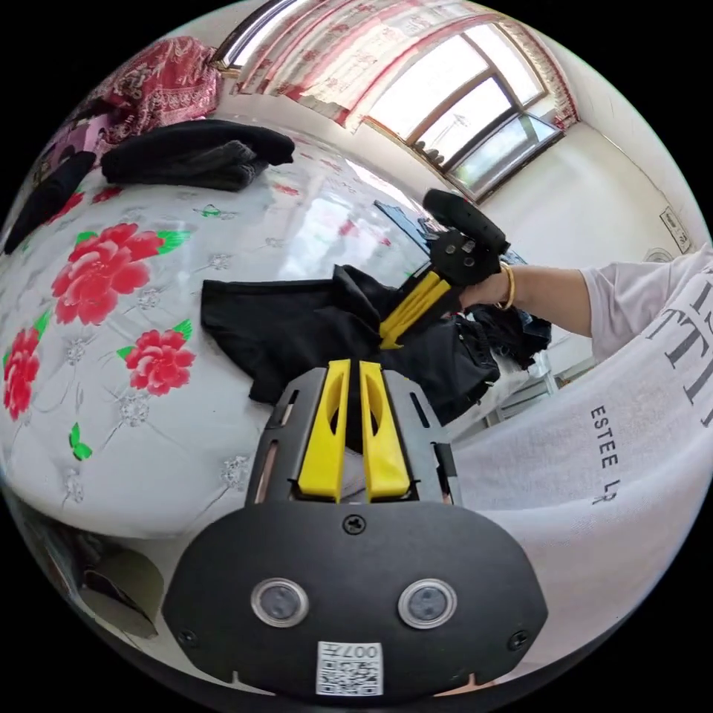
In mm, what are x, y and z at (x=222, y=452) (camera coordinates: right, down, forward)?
(-140, 93, 176)

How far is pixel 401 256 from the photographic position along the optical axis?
686 mm

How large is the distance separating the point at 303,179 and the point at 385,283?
23.14 inches

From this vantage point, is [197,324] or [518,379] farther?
[518,379]

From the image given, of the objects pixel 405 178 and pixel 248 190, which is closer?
pixel 248 190

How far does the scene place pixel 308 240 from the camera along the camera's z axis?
0.430 meters

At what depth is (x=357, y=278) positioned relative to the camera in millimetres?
401

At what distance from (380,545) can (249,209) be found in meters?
0.583

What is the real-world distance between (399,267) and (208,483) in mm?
696

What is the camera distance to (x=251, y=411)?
8.45 inches

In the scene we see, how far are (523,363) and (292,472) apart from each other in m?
1.364

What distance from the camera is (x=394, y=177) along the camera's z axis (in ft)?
5.460

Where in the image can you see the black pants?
(298, 327)

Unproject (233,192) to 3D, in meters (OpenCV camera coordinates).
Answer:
(-0.315, -0.425, 0.364)

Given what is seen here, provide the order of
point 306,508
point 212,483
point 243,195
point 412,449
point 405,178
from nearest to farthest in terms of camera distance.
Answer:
point 306,508 < point 412,449 < point 212,483 < point 243,195 < point 405,178

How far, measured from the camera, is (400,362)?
1.243ft

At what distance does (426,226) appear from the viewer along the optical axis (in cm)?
118.4

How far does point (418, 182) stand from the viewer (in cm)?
176.3
